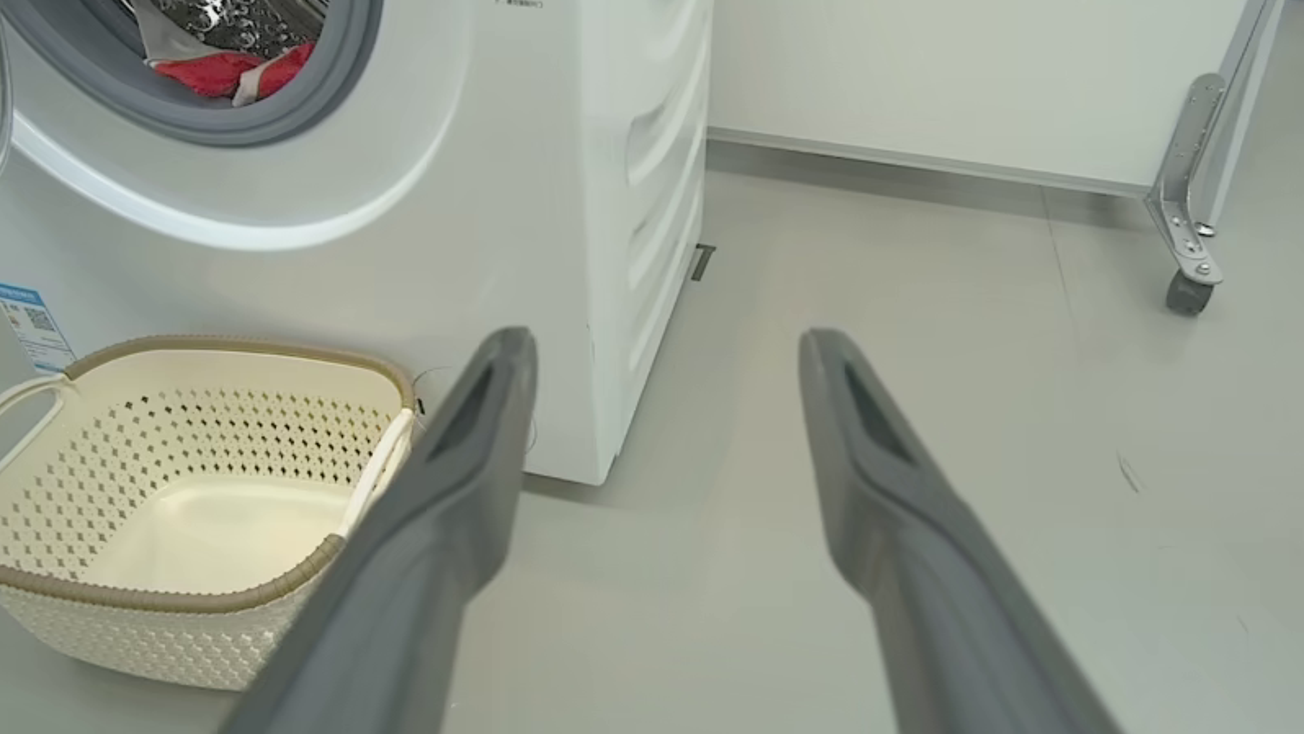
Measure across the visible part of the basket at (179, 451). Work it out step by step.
Real size ≈ 24.8 cm
Edges: (47, 643), (255, 342)
Apparent size = √((255 - 47)² + (643 - 342)²) = 366 px
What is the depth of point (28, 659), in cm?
59.5
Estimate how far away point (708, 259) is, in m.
1.012
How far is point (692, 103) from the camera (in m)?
0.817
